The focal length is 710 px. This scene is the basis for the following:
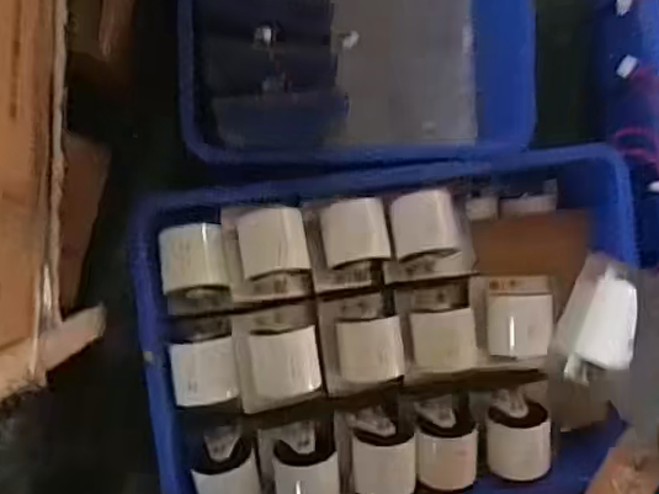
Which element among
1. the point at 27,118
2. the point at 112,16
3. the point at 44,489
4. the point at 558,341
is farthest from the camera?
the point at 44,489

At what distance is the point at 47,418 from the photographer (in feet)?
3.228

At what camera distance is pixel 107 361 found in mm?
1086

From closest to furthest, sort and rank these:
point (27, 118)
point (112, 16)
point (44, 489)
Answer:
1. point (27, 118)
2. point (112, 16)
3. point (44, 489)

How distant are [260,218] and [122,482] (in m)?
0.507

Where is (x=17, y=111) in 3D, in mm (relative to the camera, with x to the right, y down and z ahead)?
(-233, -102, 543)

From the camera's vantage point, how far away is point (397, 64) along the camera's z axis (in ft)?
3.456

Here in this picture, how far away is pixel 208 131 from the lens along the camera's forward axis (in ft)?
2.667

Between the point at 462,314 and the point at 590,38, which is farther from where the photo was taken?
the point at 590,38

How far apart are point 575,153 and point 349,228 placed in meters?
0.296

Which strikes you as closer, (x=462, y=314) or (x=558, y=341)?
(x=558, y=341)

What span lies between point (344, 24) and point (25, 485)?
0.764m

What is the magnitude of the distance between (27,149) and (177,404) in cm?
38.7

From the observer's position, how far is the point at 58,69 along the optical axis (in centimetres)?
66.3

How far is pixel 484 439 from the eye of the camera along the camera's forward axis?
89.2 centimetres

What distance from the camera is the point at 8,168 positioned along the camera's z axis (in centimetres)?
53.7

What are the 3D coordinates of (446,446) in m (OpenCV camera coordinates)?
(0.143, 0.244, 0.864)

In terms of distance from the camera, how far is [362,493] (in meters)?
0.863

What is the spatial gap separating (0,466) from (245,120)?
540 millimetres

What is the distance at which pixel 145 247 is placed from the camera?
0.839m

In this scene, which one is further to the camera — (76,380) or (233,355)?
(76,380)

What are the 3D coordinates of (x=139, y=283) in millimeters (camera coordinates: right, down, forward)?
(-219, 43, 832)

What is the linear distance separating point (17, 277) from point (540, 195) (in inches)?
26.76
